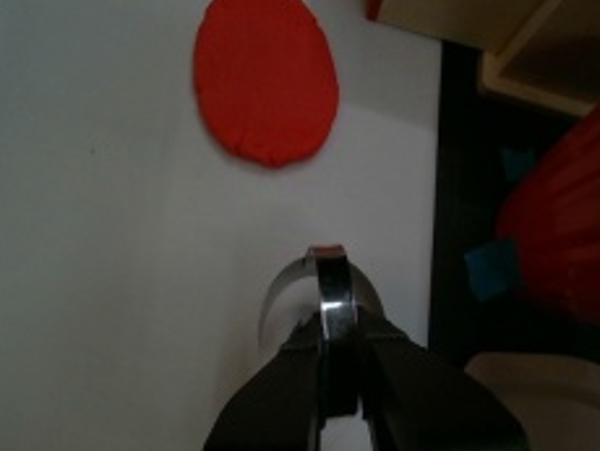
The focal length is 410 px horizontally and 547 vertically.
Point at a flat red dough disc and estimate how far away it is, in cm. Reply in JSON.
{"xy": [267, 76], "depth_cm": 22.0}
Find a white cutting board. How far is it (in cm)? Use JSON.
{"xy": [142, 290], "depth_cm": 20.8}
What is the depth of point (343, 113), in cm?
23.4
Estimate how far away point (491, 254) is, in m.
0.227
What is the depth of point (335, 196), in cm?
22.9
